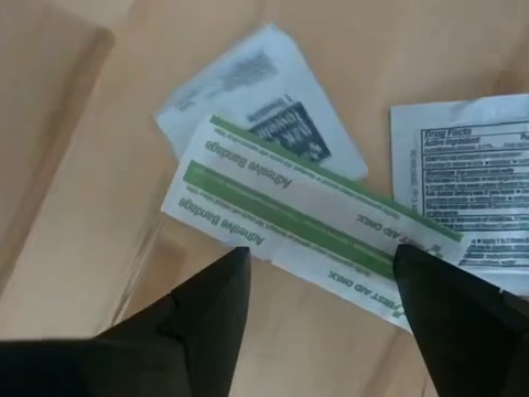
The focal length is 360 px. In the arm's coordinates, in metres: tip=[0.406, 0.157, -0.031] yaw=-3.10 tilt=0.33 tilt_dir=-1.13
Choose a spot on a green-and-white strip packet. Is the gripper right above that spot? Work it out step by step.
Green-and-white strip packet: at (300, 226)
Going straight down, the gripper lands at: (330, 256)
Offset right in the image ~ -0.010 m
Offset up in the image ~ 0.009 m
Image right, in the arm's axes = (cos(yaw), sin(yaw)) = (cos(-3.10), sin(-3.10)) = (-0.999, -0.042)
Image up, in the arm's axes = (-sin(yaw), cos(yaw)) = (0.042, -0.999)
Move = offset right * image right + offset up * image up = -0.010 * (-0.999, -0.042) + 0.009 * (0.042, -0.999) = (0.010, -0.009) m
New position = tip + move = (0.406, 0.157) + (0.010, -0.009) = (0.416, 0.148) m
Distance to move = sqrt(0.010**2 + (-0.009)**2) = 0.013 m
Lined up (within 0.02 m)? 0.013 < 0.02, so yes
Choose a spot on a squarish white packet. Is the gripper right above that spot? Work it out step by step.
Squarish white packet: at (267, 94)
Going straight down, the gripper lands at: (330, 256)
Offset right in the image ~ -0.021 m
Offset up in the image ~ 0.051 m
Image right, in the arm's axes = (cos(yaw), sin(yaw)) = (cos(-3.10), sin(-3.10)) = (-0.999, -0.042)
Image up, in the arm's axes = (-sin(yaw), cos(yaw)) = (0.042, -0.999)
Move = offset right * image right + offset up * image up = -0.021 * (-0.999, -0.042) + 0.051 * (0.042, -0.999) = (0.023, -0.050) m
New position = tip + move = (0.406, 0.157) + (0.023, -0.050) = (0.429, 0.107) m
Distance to move = sqrt(0.023**2 + (-0.050)**2) = 0.055 m
Lined up (within 0.02 m)? 0.055 >= 0.02, so no
